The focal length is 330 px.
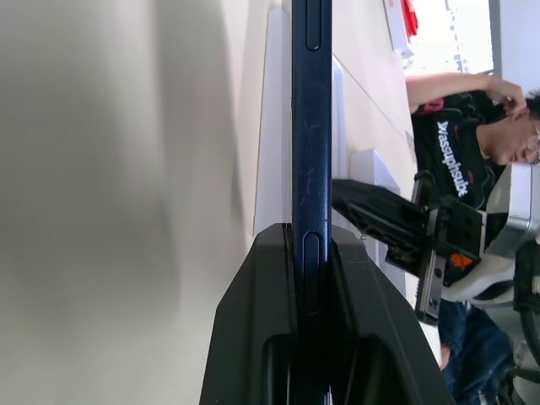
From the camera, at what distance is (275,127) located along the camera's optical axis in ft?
0.665

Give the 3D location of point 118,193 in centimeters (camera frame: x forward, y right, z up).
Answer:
(11.9, -5.5, 0.5)

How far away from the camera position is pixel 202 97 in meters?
0.161

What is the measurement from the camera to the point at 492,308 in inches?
8.67

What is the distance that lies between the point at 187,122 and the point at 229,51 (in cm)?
6.3

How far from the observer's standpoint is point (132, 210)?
0.401ft

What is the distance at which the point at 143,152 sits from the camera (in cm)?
13.0

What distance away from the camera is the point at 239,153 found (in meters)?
0.180

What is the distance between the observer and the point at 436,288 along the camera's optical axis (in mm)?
196

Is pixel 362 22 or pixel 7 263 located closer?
pixel 7 263

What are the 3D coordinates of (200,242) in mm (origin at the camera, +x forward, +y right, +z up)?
(148, -32, -16)

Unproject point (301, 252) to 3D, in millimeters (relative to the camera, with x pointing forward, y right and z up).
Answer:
(73, 7, -10)

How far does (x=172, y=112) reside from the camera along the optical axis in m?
0.144

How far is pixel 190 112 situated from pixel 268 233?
92 millimetres

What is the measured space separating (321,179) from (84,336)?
3.54 inches

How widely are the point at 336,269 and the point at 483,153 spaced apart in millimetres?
1106

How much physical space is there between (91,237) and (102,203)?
0.040ft

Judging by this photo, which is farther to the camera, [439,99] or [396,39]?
[439,99]

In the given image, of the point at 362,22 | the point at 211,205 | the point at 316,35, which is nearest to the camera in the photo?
the point at 316,35

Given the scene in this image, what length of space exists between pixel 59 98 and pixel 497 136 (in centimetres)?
113.3

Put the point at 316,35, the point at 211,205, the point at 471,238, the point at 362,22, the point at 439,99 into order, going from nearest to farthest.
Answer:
the point at 316,35, the point at 211,205, the point at 471,238, the point at 362,22, the point at 439,99

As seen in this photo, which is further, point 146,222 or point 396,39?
point 396,39

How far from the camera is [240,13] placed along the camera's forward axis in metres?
0.201
